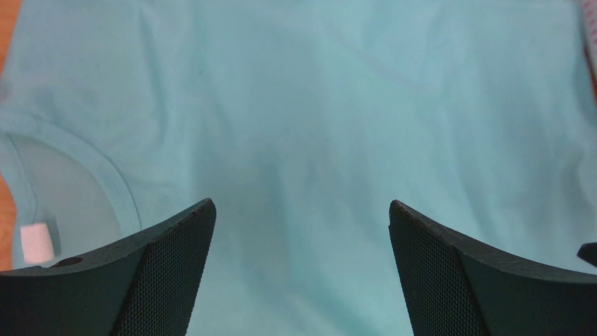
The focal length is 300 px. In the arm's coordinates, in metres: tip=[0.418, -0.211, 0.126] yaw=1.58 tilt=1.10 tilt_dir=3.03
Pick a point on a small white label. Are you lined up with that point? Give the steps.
Small white label: pixel (35, 243)
Going straight down, the gripper lands at: (271, 220)
Offset right in the picture ~ -0.168 m
Offset up in the picture ~ -0.020 m
Picture right, in the arm's axes = (cos(yaw), sin(yaw)) = (cos(1.58), sin(1.58)) = (-0.009, 1.000)
Picture up, in the arm's axes = (-sin(yaw), cos(yaw)) = (-1.000, -0.009)
Move = offset right * picture right + offset up * picture up = -0.168 * (-0.009, 1.000) + (-0.020) * (-1.000, -0.009) = (0.022, -0.168) m
New position = tip + move = (0.418, -0.211) + (0.022, -0.168) = (0.440, -0.379) m
Length of the move = sqrt(0.022**2 + (-0.168)**2) = 0.169 m
Lined up (within 0.02 m)? 0.169 >= 0.02, so no
